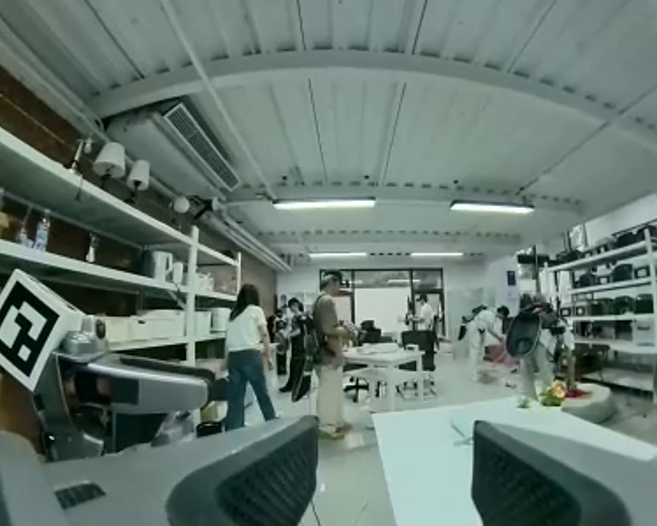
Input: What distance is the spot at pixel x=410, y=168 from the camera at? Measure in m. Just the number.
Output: 2.958
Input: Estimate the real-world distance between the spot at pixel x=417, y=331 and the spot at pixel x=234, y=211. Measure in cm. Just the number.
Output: 333.4
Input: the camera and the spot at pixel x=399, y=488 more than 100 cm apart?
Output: No.
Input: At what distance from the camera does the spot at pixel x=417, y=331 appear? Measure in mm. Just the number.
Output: 3368
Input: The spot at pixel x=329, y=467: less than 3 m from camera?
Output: Yes.
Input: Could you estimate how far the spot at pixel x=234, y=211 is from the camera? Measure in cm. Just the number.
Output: 431.6
